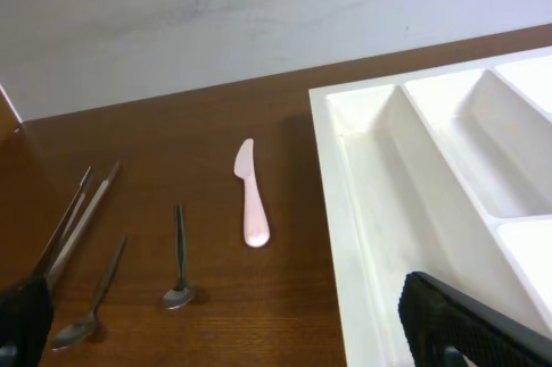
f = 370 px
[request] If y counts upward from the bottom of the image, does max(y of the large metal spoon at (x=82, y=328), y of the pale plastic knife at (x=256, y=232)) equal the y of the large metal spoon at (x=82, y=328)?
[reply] no
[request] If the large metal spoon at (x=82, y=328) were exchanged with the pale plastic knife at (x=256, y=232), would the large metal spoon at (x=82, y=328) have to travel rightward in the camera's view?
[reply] yes
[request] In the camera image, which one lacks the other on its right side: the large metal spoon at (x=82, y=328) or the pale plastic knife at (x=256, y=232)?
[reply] the pale plastic knife
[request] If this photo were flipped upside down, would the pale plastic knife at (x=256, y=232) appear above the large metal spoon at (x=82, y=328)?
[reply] no
